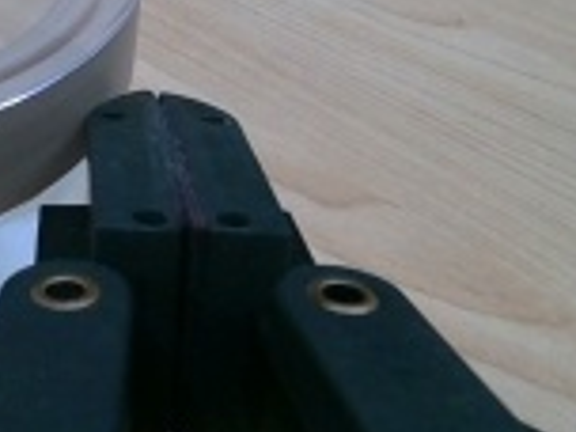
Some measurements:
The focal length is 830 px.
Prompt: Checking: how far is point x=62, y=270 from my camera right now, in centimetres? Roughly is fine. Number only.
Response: 7

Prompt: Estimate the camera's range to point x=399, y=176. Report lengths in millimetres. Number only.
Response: 228

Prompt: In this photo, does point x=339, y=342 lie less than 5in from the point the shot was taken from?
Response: Yes

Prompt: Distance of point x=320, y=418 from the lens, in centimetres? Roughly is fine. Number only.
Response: 7

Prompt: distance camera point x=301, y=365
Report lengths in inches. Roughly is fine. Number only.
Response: 3

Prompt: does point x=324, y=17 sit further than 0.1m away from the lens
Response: Yes

